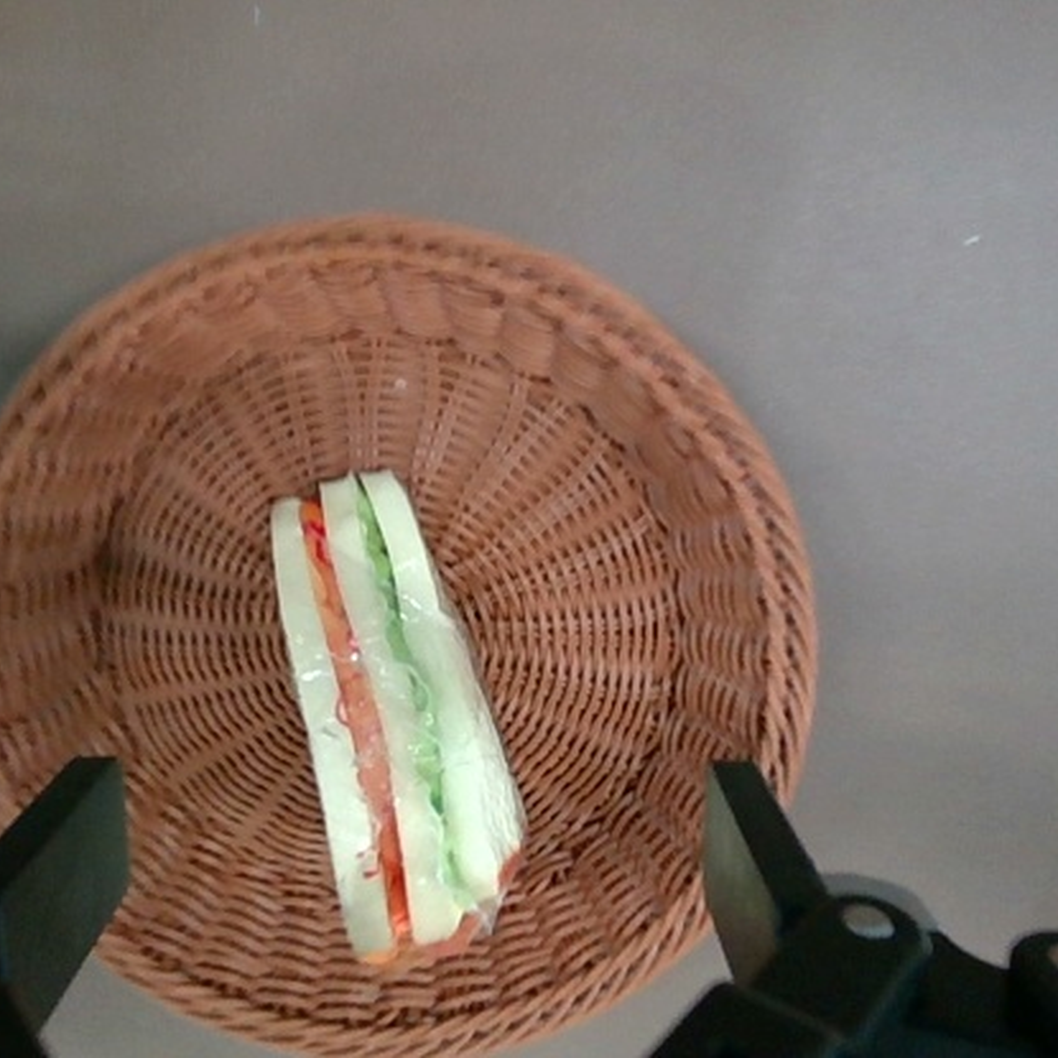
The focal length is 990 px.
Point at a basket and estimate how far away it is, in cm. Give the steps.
Pixel: (600, 498)
Endpoints: (159, 995), (590, 276)
Span in the image = √((590 − 159)² + (995 − 276)²) = 838 px
True span ≈ 28.9 cm
Distance from the camera = focal length × true span ÷ span in the image = 990 × 28.9 ÷ 838 = 34.1 cm
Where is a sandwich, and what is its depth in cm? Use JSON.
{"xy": [419, 796], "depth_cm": 27.7}
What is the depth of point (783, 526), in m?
0.312
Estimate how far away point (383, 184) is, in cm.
35.4
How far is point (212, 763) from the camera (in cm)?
37.9
